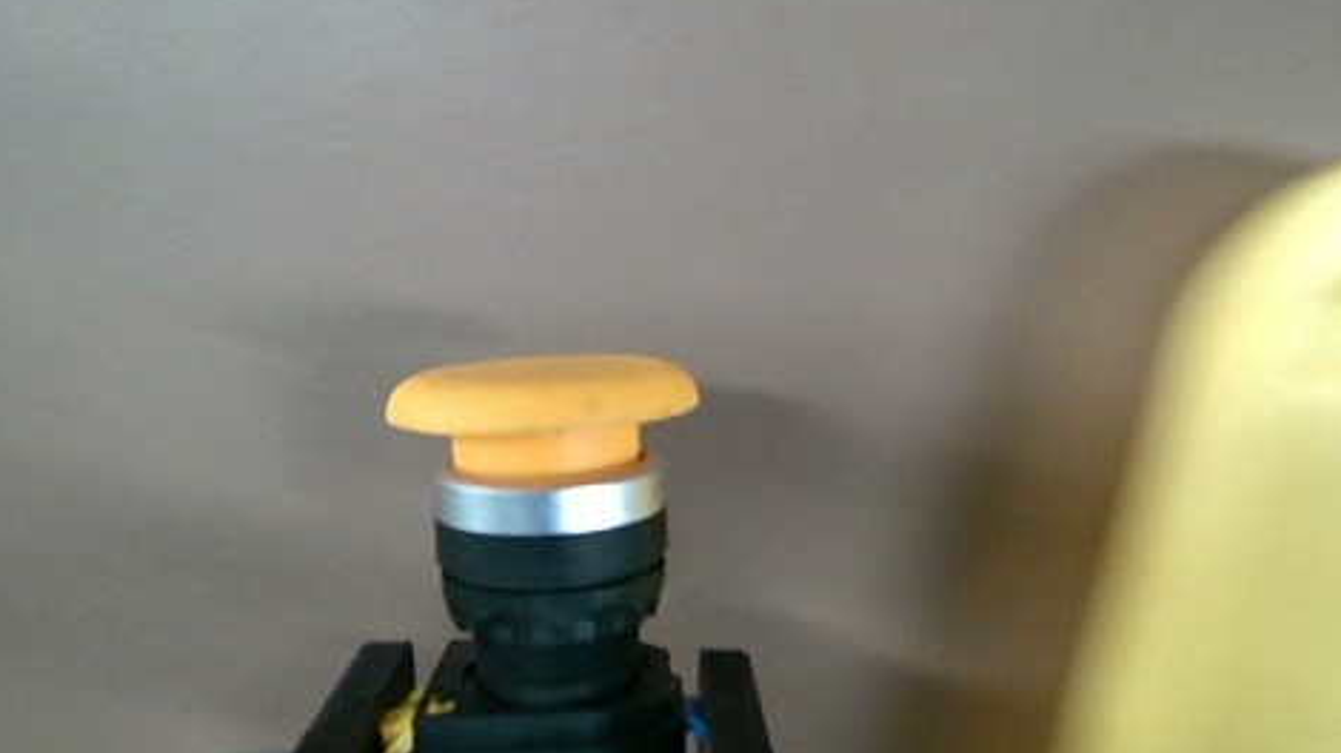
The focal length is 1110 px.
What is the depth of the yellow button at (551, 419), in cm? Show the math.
Actual span: about 3.7 cm
Edge pixels: (395, 426), (686, 413)
Span in the image = sqrt((686 - 395)^2 + (426 - 413)^2) = 291 px
Depth = focal length * actual span / span in the image = 1110 * 3.7 / 291 = 14.1 cm
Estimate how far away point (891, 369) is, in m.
0.189
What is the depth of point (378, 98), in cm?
18.9
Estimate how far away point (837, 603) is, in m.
0.193
